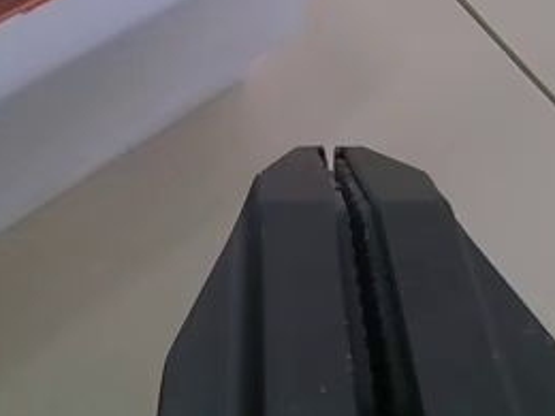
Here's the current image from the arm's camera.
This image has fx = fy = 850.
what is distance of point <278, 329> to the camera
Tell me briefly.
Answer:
The camera is 2.6 in from point <278, 329>.
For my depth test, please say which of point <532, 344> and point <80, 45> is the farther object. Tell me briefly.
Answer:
I'd go with point <80, 45>.
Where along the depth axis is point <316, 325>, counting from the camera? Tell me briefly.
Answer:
Roughly 2.6 in from the viewpoint.
